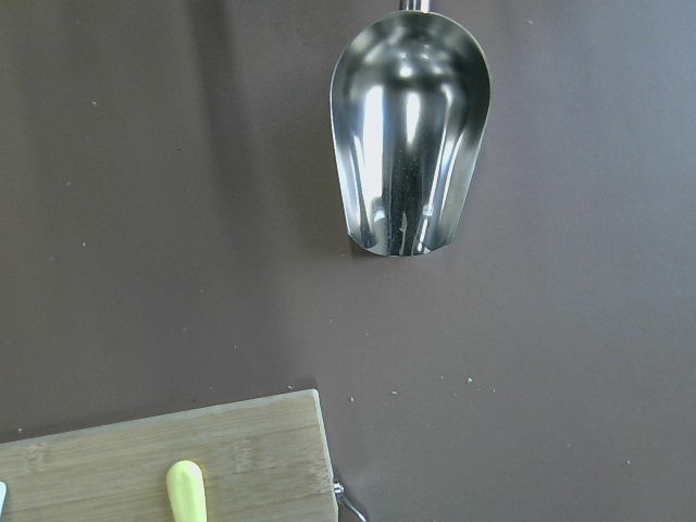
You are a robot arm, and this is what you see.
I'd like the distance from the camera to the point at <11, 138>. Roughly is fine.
34 centimeters
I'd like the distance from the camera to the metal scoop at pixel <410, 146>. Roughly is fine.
32 centimeters
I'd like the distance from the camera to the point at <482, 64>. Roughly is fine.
30 centimeters
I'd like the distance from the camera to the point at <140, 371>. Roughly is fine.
34 centimeters
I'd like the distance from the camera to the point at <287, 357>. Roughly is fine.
34 centimeters
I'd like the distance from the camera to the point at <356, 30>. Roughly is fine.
34 centimeters
